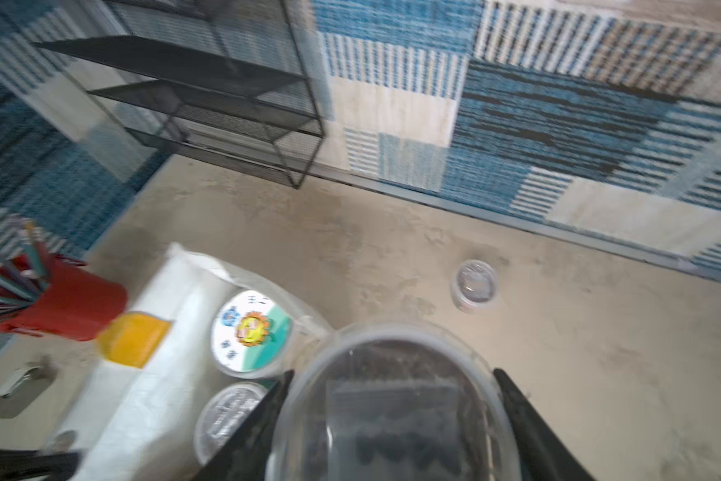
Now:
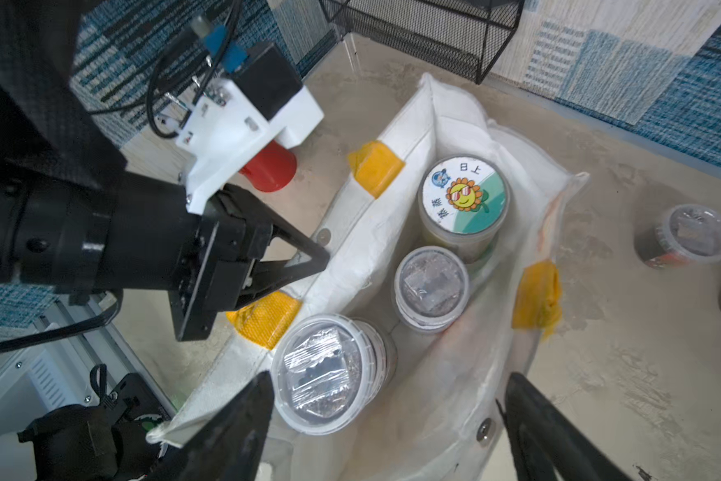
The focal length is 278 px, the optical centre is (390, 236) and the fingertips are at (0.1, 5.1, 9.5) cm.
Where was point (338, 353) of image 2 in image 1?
out of view
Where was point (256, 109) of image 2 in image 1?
out of view
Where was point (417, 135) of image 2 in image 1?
[182, 292]
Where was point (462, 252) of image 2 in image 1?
[264, 381]
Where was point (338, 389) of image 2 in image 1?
out of view
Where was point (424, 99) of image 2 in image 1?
[179, 264]
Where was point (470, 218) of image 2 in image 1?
[258, 352]
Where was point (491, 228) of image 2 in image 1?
[278, 357]
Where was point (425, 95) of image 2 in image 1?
[181, 260]
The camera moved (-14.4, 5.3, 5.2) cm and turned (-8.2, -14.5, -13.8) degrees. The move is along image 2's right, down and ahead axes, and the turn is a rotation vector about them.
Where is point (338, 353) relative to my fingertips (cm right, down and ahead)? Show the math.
In image 1: out of view, so can't triangulate
Depth ≈ 19.0 cm
Right of the camera ≈ -3.5 cm
Down from the camera ≈ 7.5 cm
From the fingertips = (right, down, depth) − fingertips = (-3.5, 7.5, 19.0) − (0.1, 5.1, 9.5) = (-3.6, 2.4, 9.5) cm
If I closed now, would that point be between the fingertips? no
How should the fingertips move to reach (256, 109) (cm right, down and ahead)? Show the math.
In image 1: out of view, so can't triangulate
Depth ≈ 15.0 cm
Right of the camera ≈ -7.2 cm
Down from the camera ≈ -6.4 cm
From the fingertips = (right, down, depth) − fingertips = (-7.2, -6.4, 15.0) − (0.1, 5.1, 9.5) = (-7.3, -11.5, 5.5) cm
If I closed now, would that point be between the fingertips? no
